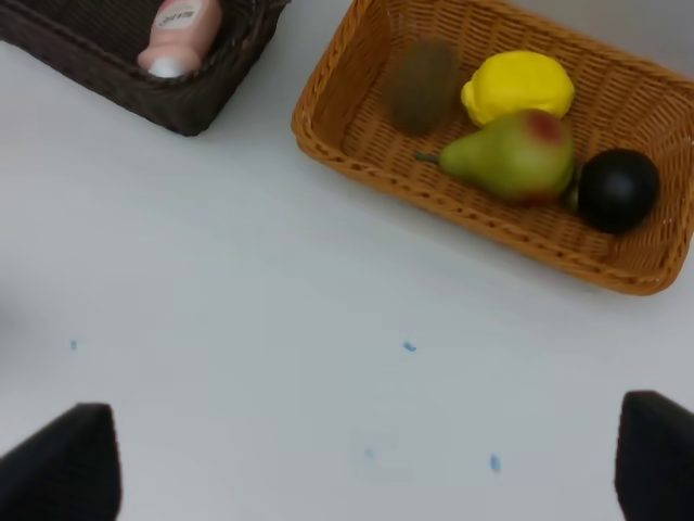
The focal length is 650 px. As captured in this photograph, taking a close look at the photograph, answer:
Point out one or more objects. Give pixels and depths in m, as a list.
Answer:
- orange-tan basket [325, 118]: 0.520 m

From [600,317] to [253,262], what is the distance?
27.9cm

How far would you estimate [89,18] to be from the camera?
0.587 meters

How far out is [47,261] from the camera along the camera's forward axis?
509 millimetres

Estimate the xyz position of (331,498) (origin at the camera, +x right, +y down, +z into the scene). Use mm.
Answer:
(-10, 161, 452)

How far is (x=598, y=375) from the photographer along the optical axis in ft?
1.647

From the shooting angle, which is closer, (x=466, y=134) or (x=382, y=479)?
(x=382, y=479)

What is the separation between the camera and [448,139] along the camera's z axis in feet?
1.841

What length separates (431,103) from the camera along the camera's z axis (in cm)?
53.2

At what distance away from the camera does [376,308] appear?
0.512 m

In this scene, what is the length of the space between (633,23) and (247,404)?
0.420 meters

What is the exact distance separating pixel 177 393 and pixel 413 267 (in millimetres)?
206

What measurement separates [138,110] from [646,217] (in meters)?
0.412

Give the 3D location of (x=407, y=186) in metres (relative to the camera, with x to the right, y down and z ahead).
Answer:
(0.045, -0.057, 0.474)

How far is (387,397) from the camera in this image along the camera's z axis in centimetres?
48.4

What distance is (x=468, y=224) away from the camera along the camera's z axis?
46.7cm
